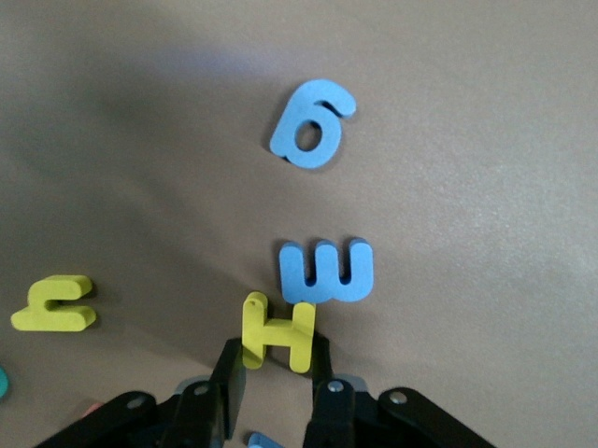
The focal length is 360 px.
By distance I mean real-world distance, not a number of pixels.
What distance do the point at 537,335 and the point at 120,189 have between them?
18.5 cm

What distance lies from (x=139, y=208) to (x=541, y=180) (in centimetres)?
16.1

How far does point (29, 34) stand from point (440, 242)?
18.2cm

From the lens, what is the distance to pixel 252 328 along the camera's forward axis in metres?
0.149

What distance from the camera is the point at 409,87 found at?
136 millimetres

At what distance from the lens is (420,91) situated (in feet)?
0.446

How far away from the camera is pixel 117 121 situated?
0.474ft

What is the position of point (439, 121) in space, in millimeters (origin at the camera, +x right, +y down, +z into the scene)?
(53, -40, 137)

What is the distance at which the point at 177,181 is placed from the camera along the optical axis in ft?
0.484

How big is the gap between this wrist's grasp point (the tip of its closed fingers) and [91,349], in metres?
0.085

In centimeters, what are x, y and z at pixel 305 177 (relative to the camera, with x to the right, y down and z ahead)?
(0.2, -1.9, 14.4)

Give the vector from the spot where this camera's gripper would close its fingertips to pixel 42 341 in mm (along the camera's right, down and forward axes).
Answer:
(-108, -6, 1)

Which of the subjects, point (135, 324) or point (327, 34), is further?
point (135, 324)

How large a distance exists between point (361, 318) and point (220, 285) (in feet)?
0.202

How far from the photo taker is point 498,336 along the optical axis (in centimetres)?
15.1

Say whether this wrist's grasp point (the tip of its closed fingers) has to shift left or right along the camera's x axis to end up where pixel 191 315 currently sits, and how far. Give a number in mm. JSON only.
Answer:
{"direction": "left", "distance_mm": 37}

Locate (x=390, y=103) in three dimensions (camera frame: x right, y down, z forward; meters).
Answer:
(0.034, -0.047, 0.137)

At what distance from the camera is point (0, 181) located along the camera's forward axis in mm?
152

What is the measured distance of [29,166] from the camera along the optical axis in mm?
150

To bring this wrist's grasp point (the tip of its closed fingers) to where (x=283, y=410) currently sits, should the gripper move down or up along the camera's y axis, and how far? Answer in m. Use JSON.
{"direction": "down", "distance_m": 0.024}

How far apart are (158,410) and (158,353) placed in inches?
2.13

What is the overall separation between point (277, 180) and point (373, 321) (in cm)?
7.2

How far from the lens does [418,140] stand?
0.456ft

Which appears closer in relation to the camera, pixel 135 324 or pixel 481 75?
pixel 481 75

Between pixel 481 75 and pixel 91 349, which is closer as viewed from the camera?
pixel 481 75
